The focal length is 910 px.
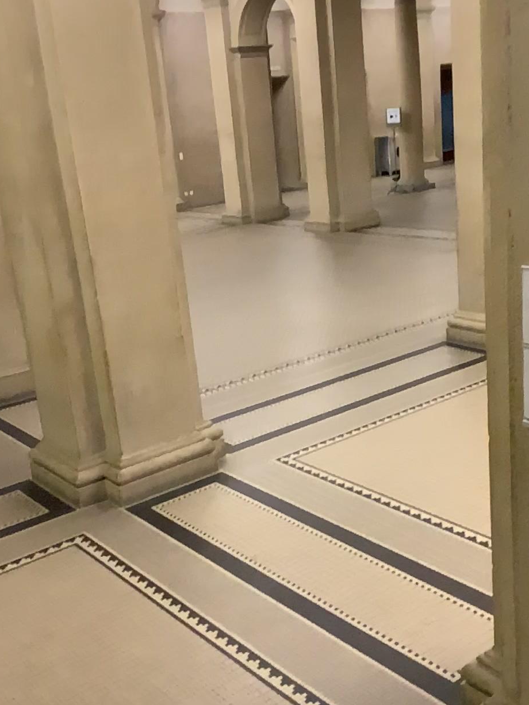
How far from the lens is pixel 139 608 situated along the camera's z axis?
14.5ft

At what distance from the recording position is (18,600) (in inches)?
181

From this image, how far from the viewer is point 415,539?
4.85 meters

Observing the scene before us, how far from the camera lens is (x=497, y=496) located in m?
2.69

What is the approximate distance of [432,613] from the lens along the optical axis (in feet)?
13.6

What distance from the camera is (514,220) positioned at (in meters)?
2.40

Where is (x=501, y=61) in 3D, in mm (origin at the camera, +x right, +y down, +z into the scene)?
(616, -756, 2365)

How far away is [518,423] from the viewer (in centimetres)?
257

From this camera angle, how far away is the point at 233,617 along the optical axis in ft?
14.0

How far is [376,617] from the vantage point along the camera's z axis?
415cm
